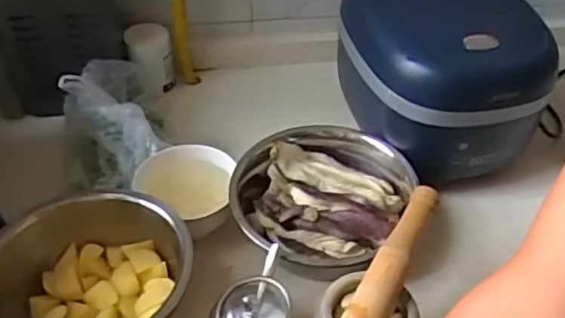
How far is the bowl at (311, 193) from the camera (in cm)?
75.2
